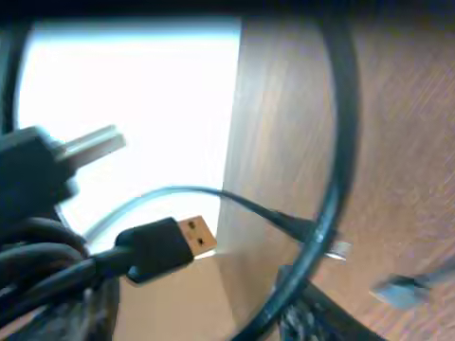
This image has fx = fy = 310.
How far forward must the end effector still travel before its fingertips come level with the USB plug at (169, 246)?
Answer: 1.2cm
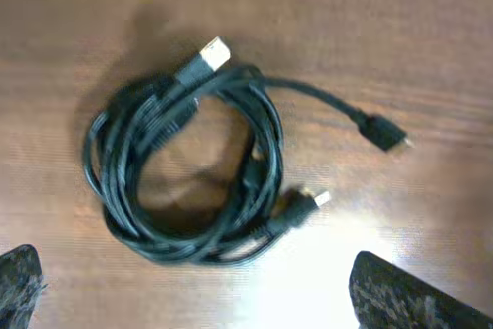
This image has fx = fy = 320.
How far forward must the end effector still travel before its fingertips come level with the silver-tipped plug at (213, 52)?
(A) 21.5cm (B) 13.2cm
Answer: B
